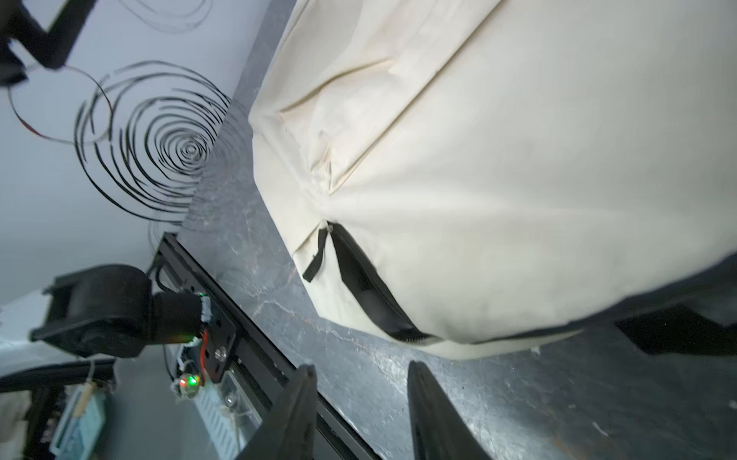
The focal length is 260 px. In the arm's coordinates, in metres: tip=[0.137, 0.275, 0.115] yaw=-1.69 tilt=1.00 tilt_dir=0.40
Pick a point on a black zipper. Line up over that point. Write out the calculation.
Black zipper: at (359, 286)
Spot straight below the gripper: (458, 357)
Offset right in the picture ≈ -0.054 m
Offset up in the picture ≈ 0.043 m
Picture right, in the arm's axes = (cos(yaw), sin(yaw)) = (cos(-1.69), sin(-1.69)) = (-0.119, -0.993)
Picture up, in the arm's axes = (-sin(yaw), cos(yaw)) = (0.993, -0.119)
Move = offset right × picture right + offset up × picture up = -0.054 × (-0.119, -0.993) + 0.043 × (0.993, -0.119) = (0.049, 0.049) m
New position = tip + move = (0.137, 0.275) + (0.049, 0.049) = (0.186, 0.324) m
Distance to move = √(0.049² + 0.049²) = 0.069 m
Lined up already (within 0.02 m)? 0.069 ≥ 0.02, so no
